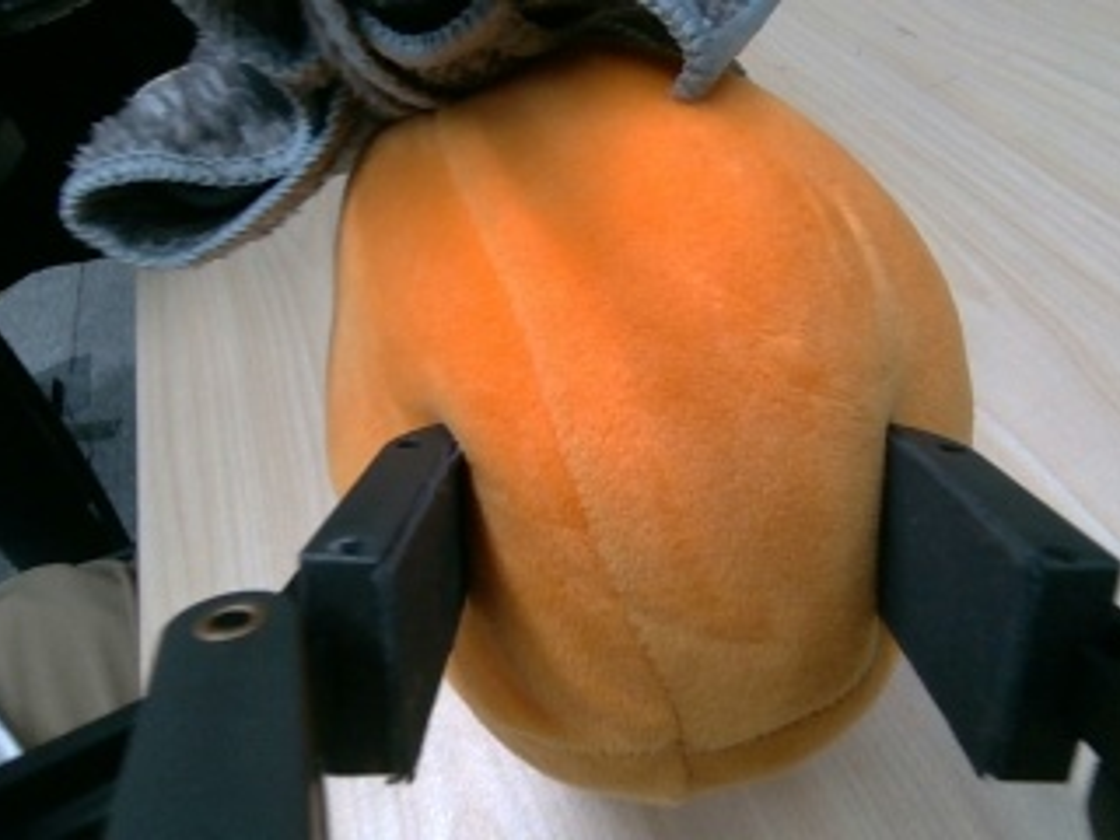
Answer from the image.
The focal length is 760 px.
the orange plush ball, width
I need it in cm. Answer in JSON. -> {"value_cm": 6.9}
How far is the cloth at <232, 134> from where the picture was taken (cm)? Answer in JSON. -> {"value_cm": 12.4}
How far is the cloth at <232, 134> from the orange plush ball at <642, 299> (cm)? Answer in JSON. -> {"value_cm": 8.2}
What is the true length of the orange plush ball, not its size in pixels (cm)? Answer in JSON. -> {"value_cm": 9.8}
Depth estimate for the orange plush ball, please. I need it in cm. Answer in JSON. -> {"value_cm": 8.5}
